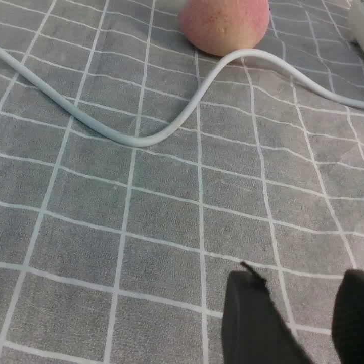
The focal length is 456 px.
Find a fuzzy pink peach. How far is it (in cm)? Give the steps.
Location: (225, 25)
Opposite edges: (180, 28), (267, 28)
Span in pixels = 267 - 180 = 87 px
Actual span ≈ 7.5 cm
Distance from the camera = focal length × actual span / span in pixels = 456 × 7.5 / 87 = 39.3 cm
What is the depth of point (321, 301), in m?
0.252
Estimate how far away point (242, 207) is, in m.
0.286
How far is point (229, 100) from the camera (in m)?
0.373
